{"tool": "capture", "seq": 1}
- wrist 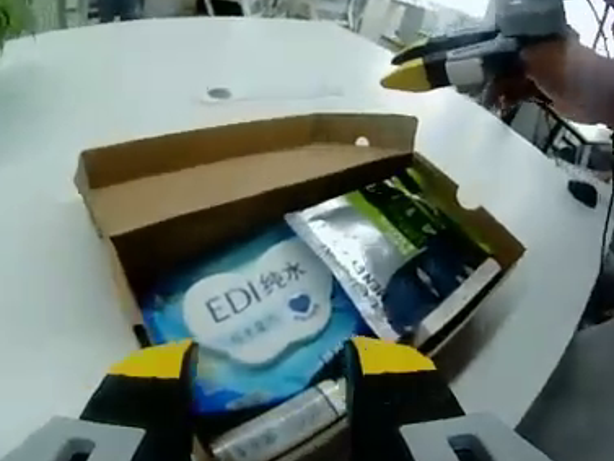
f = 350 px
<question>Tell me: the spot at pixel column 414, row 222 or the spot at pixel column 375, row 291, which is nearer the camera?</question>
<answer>The spot at pixel column 375, row 291 is the nearer one.</answer>
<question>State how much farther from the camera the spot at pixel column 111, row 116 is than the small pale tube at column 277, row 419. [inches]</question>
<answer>It's 9.0 in deeper.</answer>
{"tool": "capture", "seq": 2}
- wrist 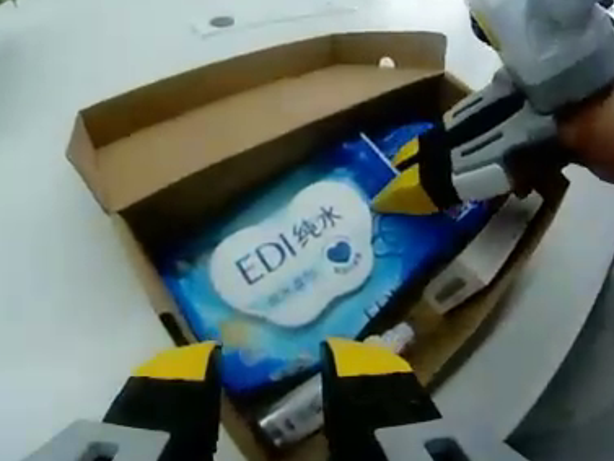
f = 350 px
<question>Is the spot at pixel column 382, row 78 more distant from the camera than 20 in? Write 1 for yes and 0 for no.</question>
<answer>0</answer>
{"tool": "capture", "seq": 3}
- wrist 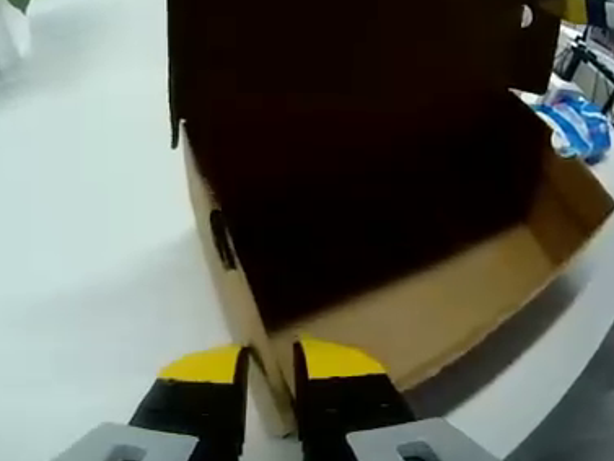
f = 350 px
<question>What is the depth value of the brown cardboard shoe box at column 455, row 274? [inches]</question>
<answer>The camera is 9.1 in from the brown cardboard shoe box at column 455, row 274.</answer>
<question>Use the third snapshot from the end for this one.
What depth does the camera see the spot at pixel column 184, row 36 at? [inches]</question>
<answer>Its depth is about 28.6 in.</answer>
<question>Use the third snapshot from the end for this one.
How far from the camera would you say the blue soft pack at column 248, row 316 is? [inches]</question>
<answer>Approximately 8.9 in.</answer>
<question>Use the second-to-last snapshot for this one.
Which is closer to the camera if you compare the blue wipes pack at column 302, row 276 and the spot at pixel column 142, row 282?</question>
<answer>That would be the spot at pixel column 142, row 282.</answer>
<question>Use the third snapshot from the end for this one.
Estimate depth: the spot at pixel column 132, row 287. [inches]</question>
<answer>About 8.5 in from the camera.</answer>
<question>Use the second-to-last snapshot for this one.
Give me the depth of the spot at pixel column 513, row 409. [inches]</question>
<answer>Estimated at 8.4 in.</answer>
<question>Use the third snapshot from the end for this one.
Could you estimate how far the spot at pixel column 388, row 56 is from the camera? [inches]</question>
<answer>Depth: 37.7 in.</answer>
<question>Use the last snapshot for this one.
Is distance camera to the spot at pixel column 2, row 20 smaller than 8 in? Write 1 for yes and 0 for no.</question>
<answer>0</answer>
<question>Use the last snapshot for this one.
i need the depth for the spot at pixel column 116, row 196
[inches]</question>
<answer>About 9.5 in.</answer>
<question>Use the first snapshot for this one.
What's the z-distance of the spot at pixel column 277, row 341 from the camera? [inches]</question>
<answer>Somewhere near 8.8 in.</answer>
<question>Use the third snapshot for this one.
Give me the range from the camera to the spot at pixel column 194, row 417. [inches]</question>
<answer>Around 2.8 in.</answer>
